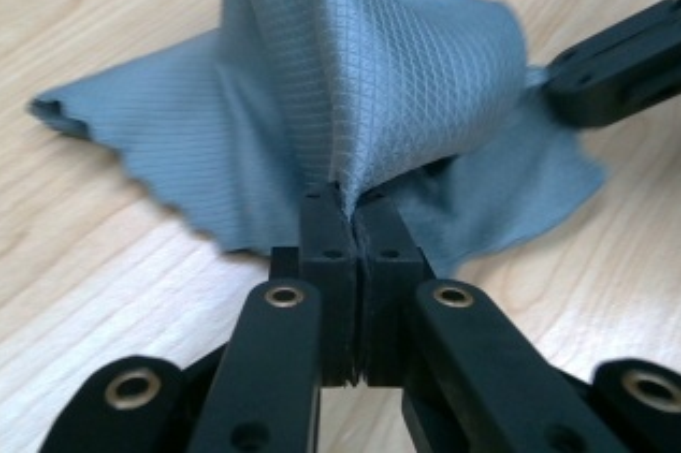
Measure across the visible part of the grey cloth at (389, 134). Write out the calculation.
Physical span ≈ 16.2 cm
Endpoints: (152, 55), (584, 200)
Span in pixels = √((584 − 152)² + (200 − 55)²) = 456 px
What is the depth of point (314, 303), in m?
0.07
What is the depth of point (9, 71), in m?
0.19
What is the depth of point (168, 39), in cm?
20.2
